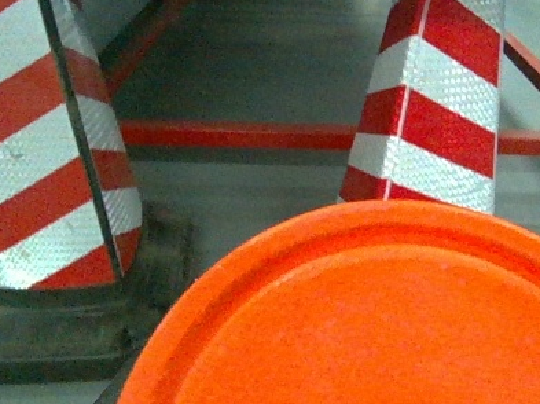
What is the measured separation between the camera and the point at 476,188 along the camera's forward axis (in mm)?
753

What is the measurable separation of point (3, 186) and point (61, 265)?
13.1 cm

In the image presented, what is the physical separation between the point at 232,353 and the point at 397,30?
682mm

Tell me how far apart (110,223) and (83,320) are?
0.146 metres

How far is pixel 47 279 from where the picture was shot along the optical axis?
0.762m

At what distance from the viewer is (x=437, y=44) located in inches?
25.90

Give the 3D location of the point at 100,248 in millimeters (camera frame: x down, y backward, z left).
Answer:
(61, -752, 227)

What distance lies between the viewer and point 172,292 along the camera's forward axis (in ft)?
2.732

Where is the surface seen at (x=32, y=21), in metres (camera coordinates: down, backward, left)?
(-0.202, -0.613, 0.265)

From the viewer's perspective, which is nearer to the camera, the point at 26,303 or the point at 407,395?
the point at 407,395

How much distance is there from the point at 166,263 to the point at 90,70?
1.059 ft

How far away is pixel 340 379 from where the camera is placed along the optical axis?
8.8cm

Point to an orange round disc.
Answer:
[414, 373]

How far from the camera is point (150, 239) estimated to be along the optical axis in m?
0.924

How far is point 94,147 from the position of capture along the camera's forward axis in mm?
709

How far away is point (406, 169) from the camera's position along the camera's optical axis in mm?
726

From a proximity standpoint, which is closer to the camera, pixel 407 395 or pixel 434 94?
pixel 407 395

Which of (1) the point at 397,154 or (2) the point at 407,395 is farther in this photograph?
(1) the point at 397,154
